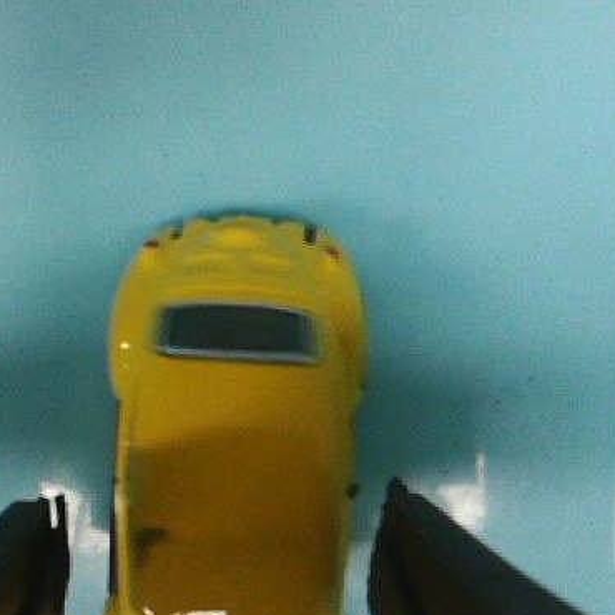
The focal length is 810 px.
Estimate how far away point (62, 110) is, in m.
0.157
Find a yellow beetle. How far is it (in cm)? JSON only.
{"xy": [236, 334], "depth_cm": 12.9}
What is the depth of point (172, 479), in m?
0.123
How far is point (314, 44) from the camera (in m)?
0.155
